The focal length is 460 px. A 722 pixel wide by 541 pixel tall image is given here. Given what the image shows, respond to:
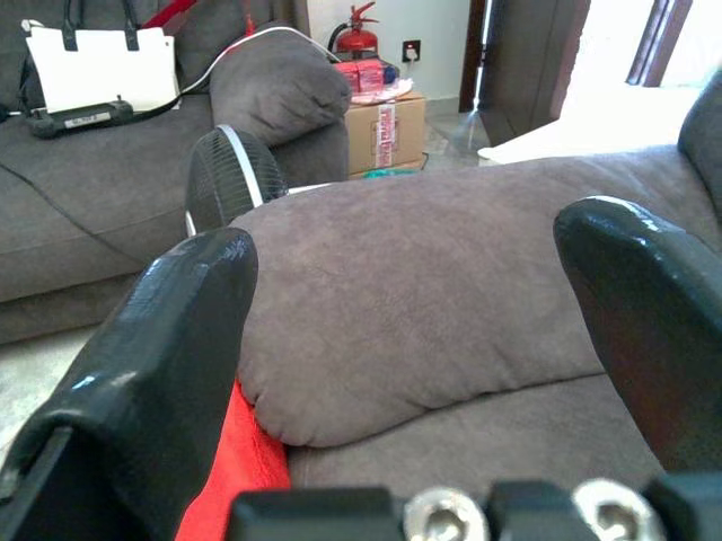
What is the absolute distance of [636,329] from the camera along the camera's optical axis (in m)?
0.08

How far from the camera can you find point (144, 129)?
39.69 inches

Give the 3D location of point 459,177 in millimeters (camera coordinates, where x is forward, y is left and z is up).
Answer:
(542, -117, 101)

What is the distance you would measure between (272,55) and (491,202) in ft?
2.26

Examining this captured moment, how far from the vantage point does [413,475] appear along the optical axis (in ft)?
1.34

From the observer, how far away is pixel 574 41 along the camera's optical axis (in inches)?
44.53

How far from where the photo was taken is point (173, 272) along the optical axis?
0.236 ft

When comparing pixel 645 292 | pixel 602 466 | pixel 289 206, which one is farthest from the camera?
pixel 289 206

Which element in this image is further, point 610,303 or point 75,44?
point 75,44

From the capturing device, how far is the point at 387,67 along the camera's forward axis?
4.016 ft

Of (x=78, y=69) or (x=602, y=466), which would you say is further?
(x=78, y=69)

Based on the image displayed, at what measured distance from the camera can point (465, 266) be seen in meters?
0.46

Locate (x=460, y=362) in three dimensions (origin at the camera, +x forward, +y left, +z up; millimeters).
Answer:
(439, -96, -95)

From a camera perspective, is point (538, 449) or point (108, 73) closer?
point (538, 449)

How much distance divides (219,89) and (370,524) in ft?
3.63

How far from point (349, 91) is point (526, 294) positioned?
2.079 feet

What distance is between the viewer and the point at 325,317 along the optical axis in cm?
42.3

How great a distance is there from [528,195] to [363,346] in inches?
10.23

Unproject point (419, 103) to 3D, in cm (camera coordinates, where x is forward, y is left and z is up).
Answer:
(121.0, -15.4, 42.0)

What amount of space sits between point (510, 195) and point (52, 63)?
3.527ft

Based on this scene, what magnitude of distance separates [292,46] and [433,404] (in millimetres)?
888

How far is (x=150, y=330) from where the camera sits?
0.06m

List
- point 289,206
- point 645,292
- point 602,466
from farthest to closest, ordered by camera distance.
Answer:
point 289,206, point 602,466, point 645,292
